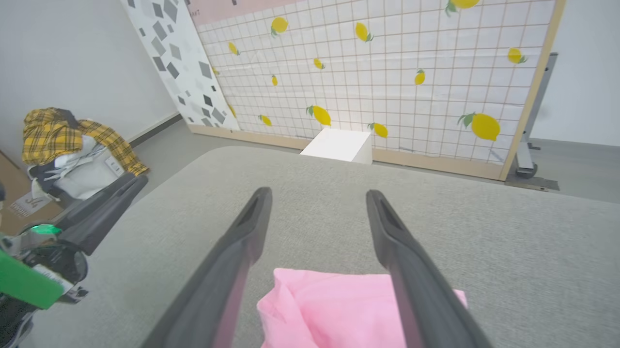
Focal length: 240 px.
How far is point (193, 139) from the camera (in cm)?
164.7
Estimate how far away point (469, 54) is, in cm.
63.2
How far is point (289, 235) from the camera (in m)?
0.343
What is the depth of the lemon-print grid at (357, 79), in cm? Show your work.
Real size ≈ 120.7 cm
Edges: (218, 78), (530, 82)
Size in pixels = √((530 - 218)² + (82 - 78)²) = 312 px
Distance from the camera = focal length × real size / size in pixels = 240 × 120.7 / 312 = 92.8 cm
